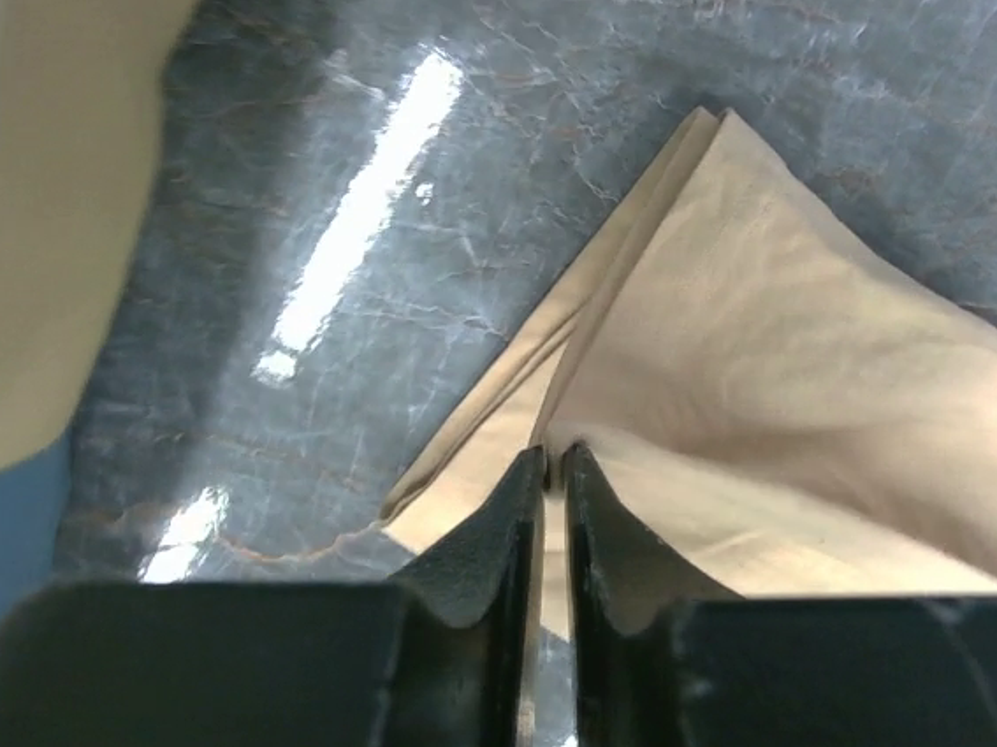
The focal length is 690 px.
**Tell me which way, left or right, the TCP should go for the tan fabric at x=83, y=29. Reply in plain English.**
I'd say left.

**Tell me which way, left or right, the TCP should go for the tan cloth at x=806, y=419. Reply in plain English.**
I'd say right.

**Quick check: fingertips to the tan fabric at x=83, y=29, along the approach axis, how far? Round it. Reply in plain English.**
0.04 metres forward.

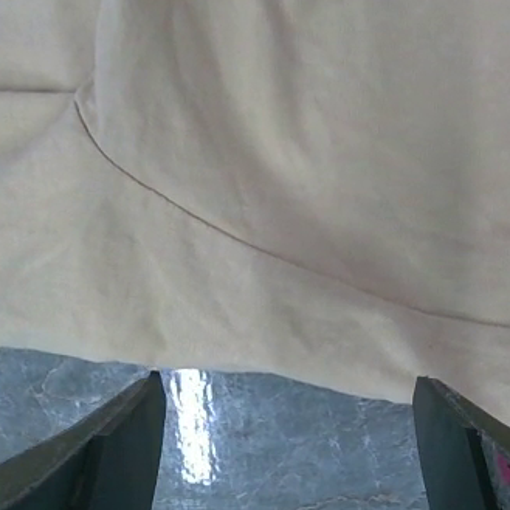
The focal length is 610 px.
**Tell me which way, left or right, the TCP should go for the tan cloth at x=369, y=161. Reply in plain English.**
I'd say right.

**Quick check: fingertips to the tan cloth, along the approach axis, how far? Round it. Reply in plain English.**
0.08 metres forward.

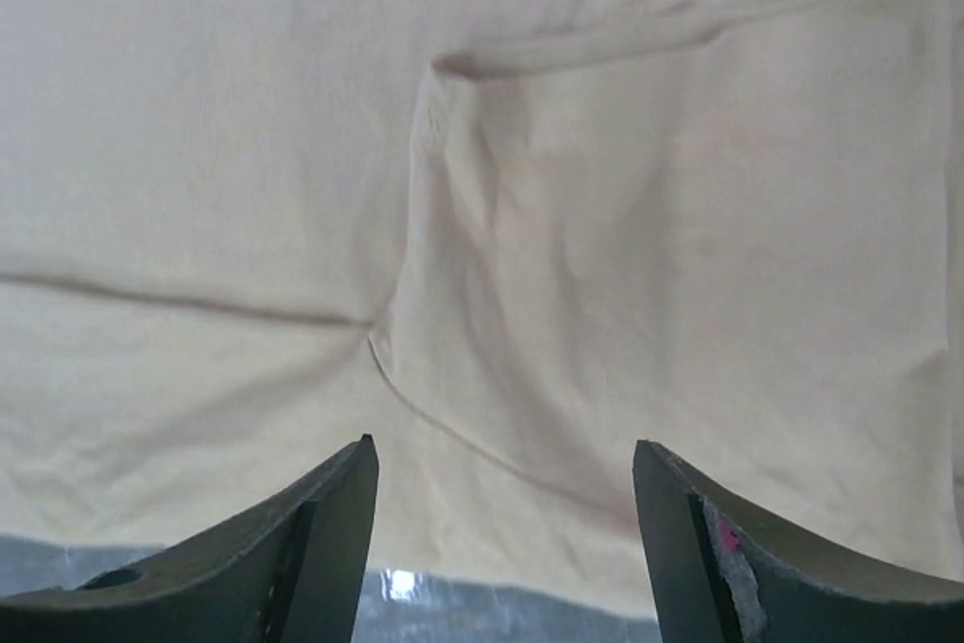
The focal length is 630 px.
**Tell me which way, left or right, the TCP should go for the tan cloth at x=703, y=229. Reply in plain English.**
I'd say right.

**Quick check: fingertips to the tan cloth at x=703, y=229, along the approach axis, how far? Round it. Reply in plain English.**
0.09 metres forward.

